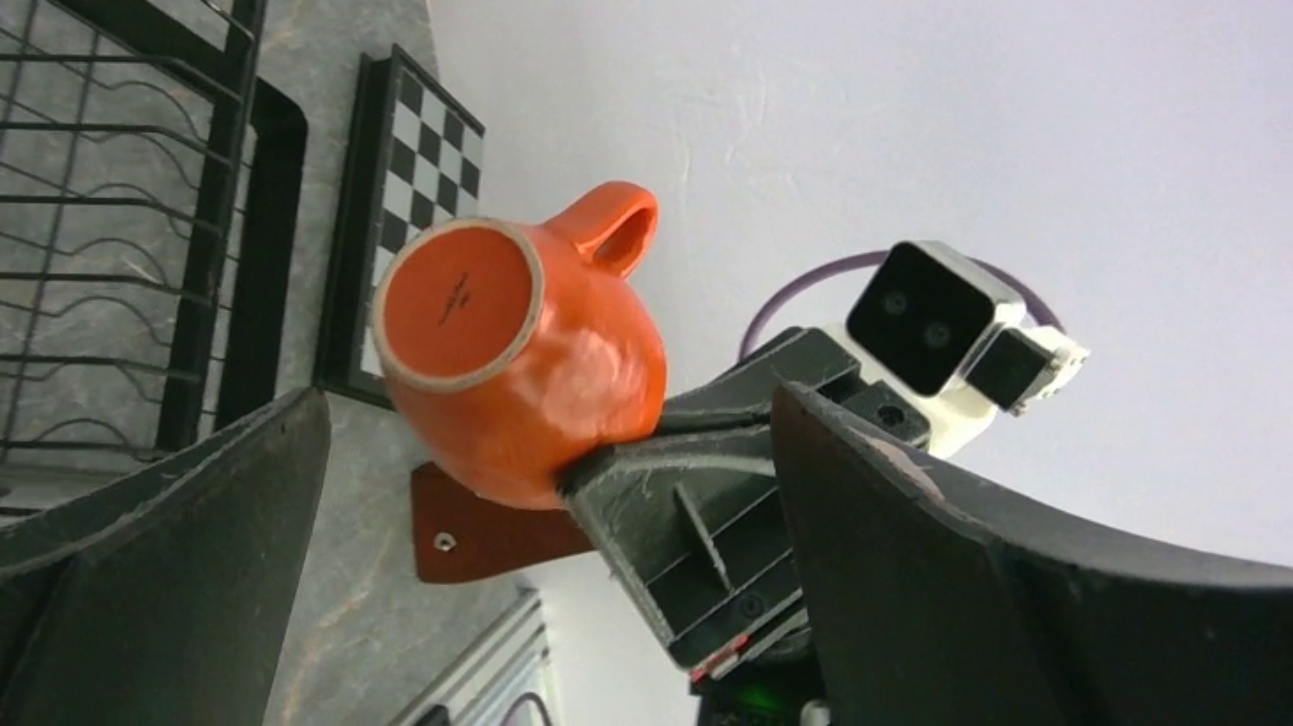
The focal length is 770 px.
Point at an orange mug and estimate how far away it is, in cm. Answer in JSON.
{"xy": [514, 332], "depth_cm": 14.7}
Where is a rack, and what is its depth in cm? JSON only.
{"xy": [46, 204], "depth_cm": 40.9}
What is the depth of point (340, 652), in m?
0.604
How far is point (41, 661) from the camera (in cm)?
6.6
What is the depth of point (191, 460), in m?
0.103
